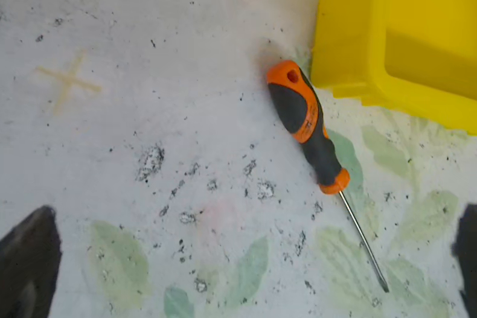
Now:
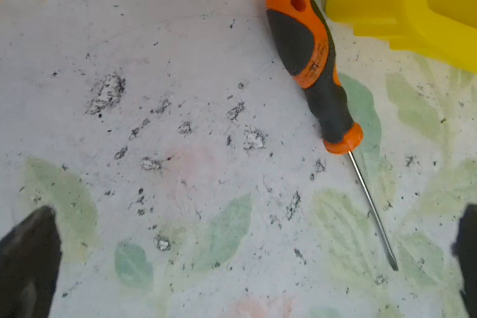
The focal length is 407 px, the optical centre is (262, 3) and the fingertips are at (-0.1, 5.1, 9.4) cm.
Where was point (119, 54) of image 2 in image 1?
[159, 129]
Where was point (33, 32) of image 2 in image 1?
[93, 118]
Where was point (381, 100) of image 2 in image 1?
[360, 148]
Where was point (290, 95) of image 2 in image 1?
[290, 150]
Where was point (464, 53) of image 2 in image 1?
[416, 103]
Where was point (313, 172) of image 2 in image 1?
[313, 213]
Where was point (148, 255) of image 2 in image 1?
[190, 297]
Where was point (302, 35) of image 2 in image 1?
[297, 101]
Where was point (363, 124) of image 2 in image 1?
[349, 168]
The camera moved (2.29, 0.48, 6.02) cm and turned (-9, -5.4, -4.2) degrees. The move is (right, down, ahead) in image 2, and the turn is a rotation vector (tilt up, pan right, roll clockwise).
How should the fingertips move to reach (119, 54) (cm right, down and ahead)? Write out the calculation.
In image 1: (159, 129)
Lens distortion: small
Corrected for the turn = (159, 129) rotated by (9, 5.4, 4.2) degrees = (196, 54)
Disparity in x = 196 - 119 = 77 px
Pixels from centre = 196 - 262 = -66 px
Depth = (focal length * move right - pixels from centre * move ahead) / disparity = (407 * 2.29 - (-66) * 6.02) / 77 = (932.03 - (-397.32)) / 77 = 1329.35 / 77 = 17.3 cm
Right of the camera ~ -6.1 cm
Down from the camera ~ 2.0 cm
From the fingertips = (right, down, depth) - fingertips = (-6.1, 2.0, 17.3) - (-0.1, 5.1, 9.4) = (-6.0, -3.1, 7.9) cm
If I closed now, would that point be between the fingertips? no
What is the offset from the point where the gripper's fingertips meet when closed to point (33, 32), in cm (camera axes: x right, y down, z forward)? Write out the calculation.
In image 1: (93, 118)
Lens distortion: small
Corrected for the turn = (93, 118) rotated by (9, 5.4, 4.2) degrees = (135, 38)
Disparity in x = 135 - 33 = 102 px
Pixels from centre = 135 - 262 = -127 px
Depth = (focal length * move right - pixels from centre * move ahead) / disparity = (407 * 2.29 - (-127) * 6.02) / 102 = (932.03 - (-764.54)) / 102 = 1696.57 / 102 = 16.6 cm
Right of the camera = (x - centre x) * depth / focal length = (33 - 262) * 16.6 / 407 = -9.3 cm
Down from the camera = (y - centre y) * depth / focal length = (32 - 3) * 16.6 / 407 = 1.2 cm
From the fingertips = (right, down, depth) - fingertips = (-9.3, 1.2, 16.6) - (-0.1, 5.1, 9.4) = (-9.2, -3.9, 7.2) cm
If I closed now, would that point be between the fingertips? no
